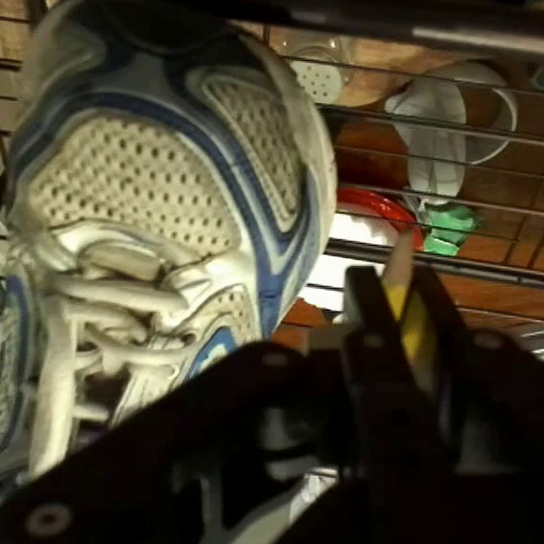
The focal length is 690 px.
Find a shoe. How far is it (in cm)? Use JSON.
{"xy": [169, 200], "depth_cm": 18.4}
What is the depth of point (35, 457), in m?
0.224
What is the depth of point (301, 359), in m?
0.122
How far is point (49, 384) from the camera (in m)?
0.223
